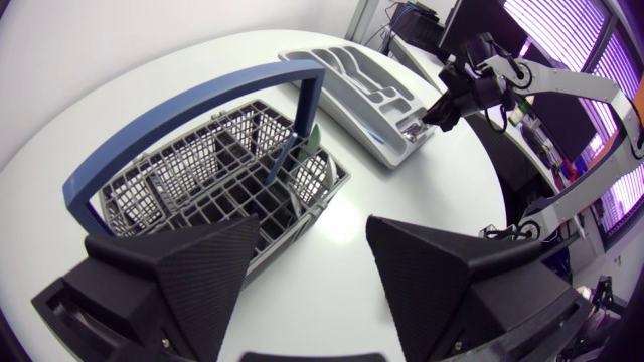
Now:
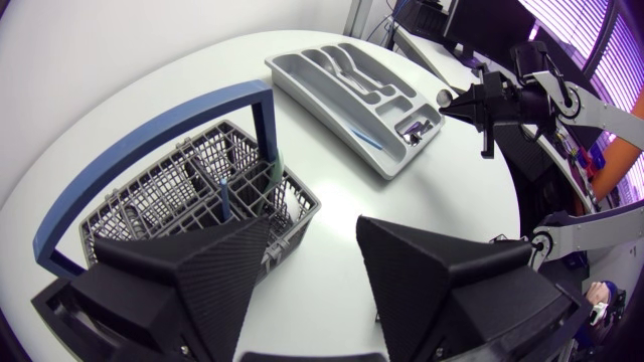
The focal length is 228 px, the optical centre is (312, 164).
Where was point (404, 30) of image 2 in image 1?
[400, 39]
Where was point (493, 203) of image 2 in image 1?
[481, 199]
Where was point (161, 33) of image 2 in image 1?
[175, 19]
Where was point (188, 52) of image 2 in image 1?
[198, 41]
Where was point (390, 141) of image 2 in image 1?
[392, 136]
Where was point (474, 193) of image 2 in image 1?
[464, 189]
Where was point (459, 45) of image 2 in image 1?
[452, 57]
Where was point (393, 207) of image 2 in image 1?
[397, 196]
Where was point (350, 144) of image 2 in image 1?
[357, 136]
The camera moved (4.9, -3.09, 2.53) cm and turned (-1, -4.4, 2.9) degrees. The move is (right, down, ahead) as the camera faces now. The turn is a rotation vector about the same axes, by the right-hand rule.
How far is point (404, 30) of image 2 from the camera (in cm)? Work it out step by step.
Match in image 1: (400, 39)
Lens distortion: too large to triangulate
Depth by eye ≈ 102.2 cm
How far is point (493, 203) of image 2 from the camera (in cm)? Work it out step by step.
Match in image 1: (481, 199)
Lens distortion: too large to triangulate
Depth by eye ≈ 39.8 cm
